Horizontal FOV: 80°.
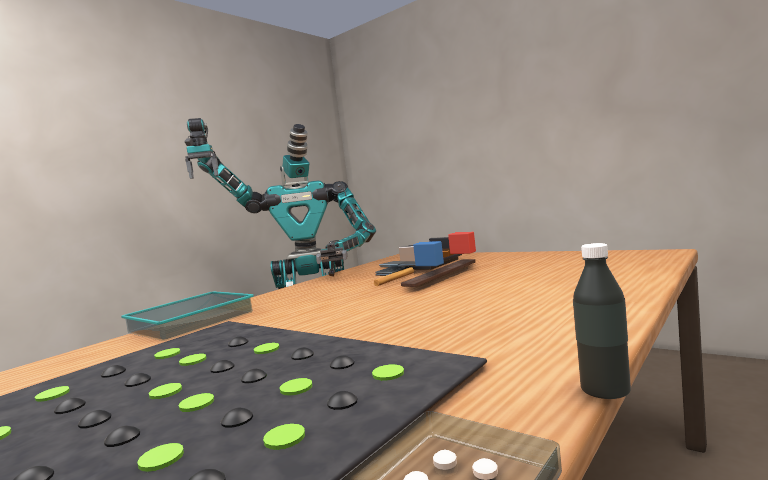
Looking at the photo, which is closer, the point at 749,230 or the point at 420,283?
the point at 420,283

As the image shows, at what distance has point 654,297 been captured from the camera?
1119mm

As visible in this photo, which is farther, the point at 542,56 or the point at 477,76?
the point at 477,76

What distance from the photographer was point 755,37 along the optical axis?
6.979ft

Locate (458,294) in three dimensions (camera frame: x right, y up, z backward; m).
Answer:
(0.226, -0.166, -1.397)

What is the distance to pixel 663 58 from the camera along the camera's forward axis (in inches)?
92.92

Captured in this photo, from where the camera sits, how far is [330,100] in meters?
3.743

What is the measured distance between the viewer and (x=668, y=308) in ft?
3.603

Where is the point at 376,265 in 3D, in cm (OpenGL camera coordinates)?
(-3.5, -12.0, -216.5)

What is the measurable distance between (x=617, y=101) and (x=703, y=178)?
59.3 centimetres

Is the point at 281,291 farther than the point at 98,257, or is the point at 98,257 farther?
the point at 98,257

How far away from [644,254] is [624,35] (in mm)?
1440

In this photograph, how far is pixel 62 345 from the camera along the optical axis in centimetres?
226.5

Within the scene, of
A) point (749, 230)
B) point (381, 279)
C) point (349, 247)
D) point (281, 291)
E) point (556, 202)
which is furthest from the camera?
point (556, 202)

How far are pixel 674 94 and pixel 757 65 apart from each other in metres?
0.337

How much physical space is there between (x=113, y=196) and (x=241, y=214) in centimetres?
78.6

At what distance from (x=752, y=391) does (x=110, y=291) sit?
10.219ft

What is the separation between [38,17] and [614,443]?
3.197 meters

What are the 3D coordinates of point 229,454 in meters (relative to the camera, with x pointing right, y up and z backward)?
(-0.204, -0.283, -0.607)

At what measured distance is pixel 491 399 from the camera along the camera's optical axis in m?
0.703

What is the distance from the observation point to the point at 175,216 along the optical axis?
272.2 cm

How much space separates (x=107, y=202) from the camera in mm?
2441

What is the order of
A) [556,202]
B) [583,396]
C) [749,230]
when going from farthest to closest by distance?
[556,202] > [749,230] > [583,396]
